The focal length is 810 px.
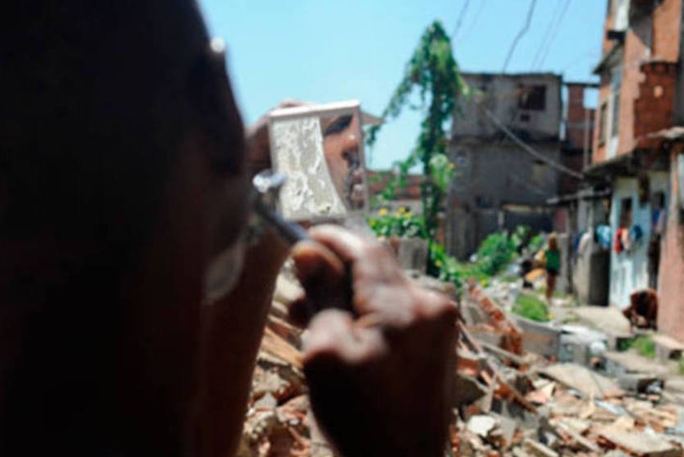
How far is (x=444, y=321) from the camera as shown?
0.91 metres

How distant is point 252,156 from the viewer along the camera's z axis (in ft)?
5.06

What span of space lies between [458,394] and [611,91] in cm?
1529

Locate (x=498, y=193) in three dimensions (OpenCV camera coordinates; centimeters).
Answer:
(625, -142, 3219)

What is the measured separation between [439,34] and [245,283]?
17.3 meters

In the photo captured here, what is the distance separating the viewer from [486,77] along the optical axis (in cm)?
3177

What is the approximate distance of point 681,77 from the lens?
15030mm

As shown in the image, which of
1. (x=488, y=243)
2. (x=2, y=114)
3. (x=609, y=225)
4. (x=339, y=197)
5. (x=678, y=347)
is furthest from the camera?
(x=488, y=243)

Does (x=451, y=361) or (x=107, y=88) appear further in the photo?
(x=451, y=361)

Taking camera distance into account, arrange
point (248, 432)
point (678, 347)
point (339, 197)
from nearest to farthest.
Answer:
point (339, 197)
point (248, 432)
point (678, 347)

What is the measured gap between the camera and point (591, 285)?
20372 millimetres

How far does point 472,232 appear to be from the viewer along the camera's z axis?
32.2 metres

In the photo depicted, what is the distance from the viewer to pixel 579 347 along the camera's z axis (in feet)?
40.0

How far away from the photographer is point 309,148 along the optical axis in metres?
1.56

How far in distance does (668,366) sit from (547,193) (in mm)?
21251

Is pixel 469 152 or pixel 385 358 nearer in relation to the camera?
pixel 385 358

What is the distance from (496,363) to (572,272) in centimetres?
1574

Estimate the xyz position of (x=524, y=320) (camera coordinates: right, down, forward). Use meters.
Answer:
(2.93, 1.47, 12.96)

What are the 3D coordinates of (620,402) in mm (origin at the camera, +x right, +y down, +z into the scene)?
(3224, 2013, 9344)

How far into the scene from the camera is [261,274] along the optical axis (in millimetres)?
1319

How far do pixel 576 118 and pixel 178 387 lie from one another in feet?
113

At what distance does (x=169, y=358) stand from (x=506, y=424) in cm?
622
